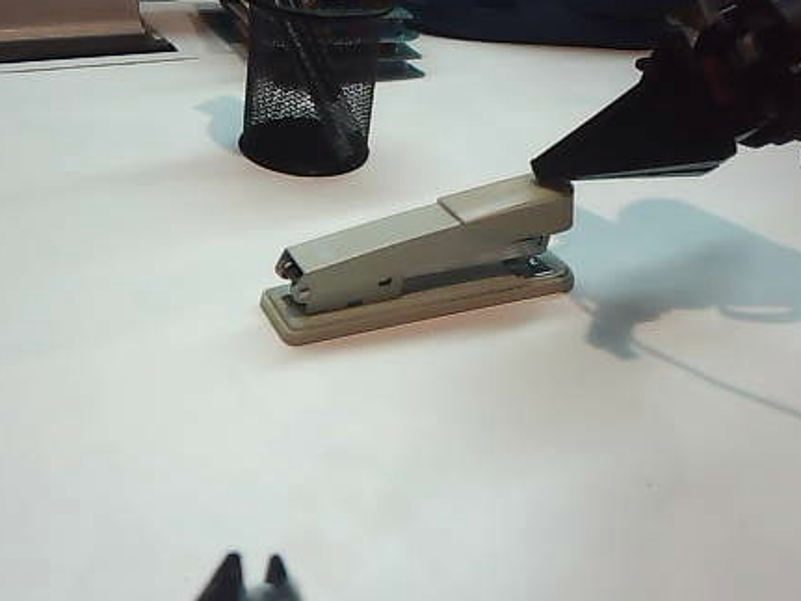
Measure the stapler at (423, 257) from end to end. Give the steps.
True size ≈ 14.8 cm
Edges: (268, 289), (568, 228)
Size in the image = √((568 - 268)² + (289 - 228)²) = 306 px
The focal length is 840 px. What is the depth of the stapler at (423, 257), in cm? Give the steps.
Depth = focal length × true size / size in the image = 840 × 14.8 / 306 = 40.6 cm
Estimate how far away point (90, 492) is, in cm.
28.8
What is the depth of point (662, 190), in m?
0.538
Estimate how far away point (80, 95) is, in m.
0.581
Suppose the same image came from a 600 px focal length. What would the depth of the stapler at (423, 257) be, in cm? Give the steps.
Depth = focal length × true size / size in the image = 600 × 14.8 / 306 = 29.0 cm
